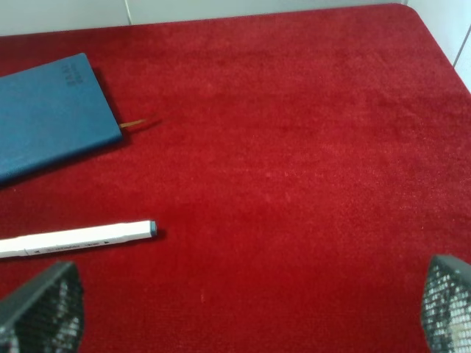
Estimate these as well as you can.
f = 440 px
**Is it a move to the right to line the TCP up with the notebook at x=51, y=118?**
No.

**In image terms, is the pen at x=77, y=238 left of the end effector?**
Yes.

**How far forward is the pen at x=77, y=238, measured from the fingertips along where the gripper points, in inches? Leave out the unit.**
10.0

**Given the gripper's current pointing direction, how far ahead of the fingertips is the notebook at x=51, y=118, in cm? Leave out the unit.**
39.2

